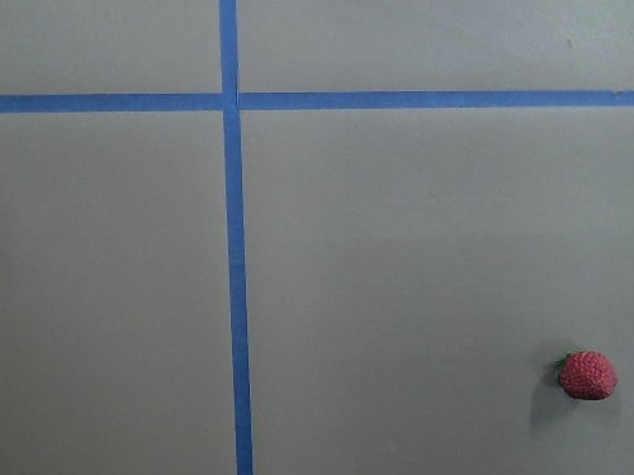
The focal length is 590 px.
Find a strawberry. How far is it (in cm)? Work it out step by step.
Location: (586, 374)
Endpoints: (587, 351), (587, 399)
Apparent size = 399 - 351 = 48 px
True size: about 2.9 cm
Depth = focal length * true size / apparent size = 590 * 2.9 / 48 = 35.6 cm
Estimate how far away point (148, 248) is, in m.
0.346
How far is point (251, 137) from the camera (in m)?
0.345
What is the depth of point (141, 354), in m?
0.351
